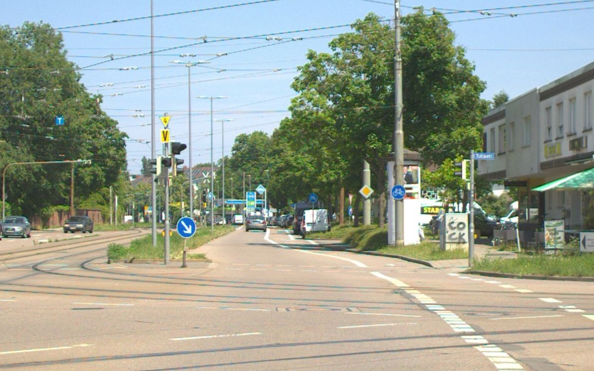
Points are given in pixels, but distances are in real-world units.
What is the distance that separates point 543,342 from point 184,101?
31.8 metres

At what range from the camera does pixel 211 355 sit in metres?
18.6

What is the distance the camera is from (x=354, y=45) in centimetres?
7813

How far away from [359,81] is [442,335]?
5600 cm

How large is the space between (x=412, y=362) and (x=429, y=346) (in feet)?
7.70

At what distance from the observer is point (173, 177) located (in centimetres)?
5142

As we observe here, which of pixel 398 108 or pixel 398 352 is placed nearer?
pixel 398 352

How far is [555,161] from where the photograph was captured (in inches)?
2986

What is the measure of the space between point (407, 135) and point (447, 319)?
2055 inches

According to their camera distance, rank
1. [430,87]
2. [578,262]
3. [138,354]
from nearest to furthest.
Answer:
[138,354], [578,262], [430,87]

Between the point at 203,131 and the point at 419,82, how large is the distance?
26811 millimetres

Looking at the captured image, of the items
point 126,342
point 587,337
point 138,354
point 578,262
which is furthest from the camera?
point 578,262

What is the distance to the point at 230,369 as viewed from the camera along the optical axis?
16.7m

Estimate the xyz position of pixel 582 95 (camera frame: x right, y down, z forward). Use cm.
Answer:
(1152, -358, 6907)

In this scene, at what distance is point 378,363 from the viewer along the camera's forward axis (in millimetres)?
17268

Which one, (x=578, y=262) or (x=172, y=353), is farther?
(x=578, y=262)

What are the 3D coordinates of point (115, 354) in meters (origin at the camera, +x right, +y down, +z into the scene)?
(-1.96, 1.82, 18.44)

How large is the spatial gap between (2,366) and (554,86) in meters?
60.8

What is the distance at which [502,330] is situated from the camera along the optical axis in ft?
72.6

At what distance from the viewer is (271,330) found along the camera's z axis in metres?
21.7

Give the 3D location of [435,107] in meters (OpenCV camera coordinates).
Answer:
(6.21, -3.47, 77.16)

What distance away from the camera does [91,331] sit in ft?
69.7

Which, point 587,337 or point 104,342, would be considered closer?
point 104,342
